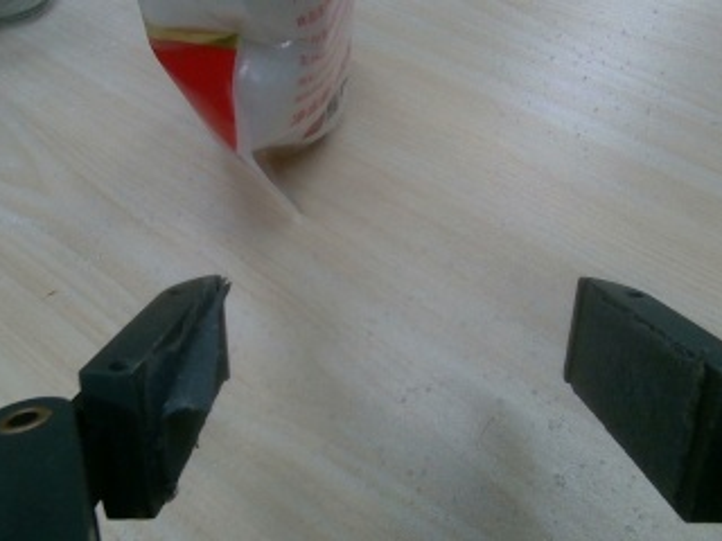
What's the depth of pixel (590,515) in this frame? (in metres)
0.118 metres
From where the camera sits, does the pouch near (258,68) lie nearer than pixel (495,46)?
yes
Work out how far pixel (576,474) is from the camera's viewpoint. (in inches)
4.8 inches
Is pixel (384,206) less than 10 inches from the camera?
yes
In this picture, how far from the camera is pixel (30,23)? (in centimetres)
21.6 centimetres
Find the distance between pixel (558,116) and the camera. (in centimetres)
18.5 centimetres
